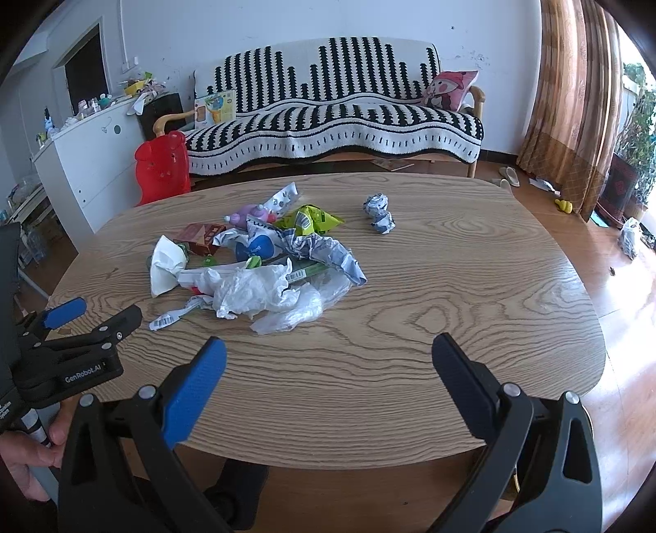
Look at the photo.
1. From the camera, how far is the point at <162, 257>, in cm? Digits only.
29.8
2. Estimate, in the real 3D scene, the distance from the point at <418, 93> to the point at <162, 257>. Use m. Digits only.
1.596
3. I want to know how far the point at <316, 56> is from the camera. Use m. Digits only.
1.120
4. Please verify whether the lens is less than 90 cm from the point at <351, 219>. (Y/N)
Y
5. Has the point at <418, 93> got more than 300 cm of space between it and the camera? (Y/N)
N
